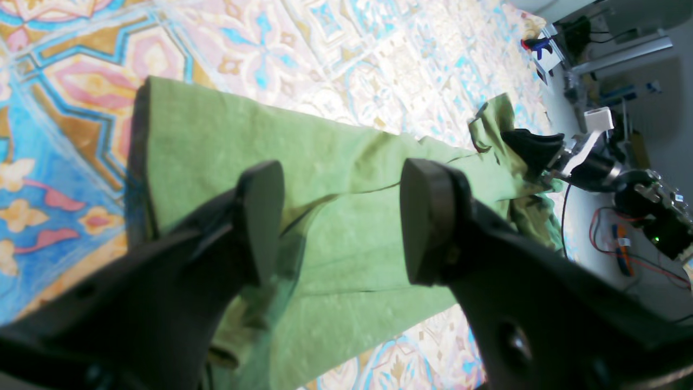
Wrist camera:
depth at the t-shirt at x=335, y=162 (cm) ... 23.4
distance from point x=93, y=38 to the t-shirt at x=335, y=162 (cm) ... 15.6
estimated depth of the table at x=335, y=49 (cm) ... 27.0
point x=19, y=44 distance from lens (cm) ... 12.7
sensor-to-point x=392, y=156 distance (cm) ... 27.8
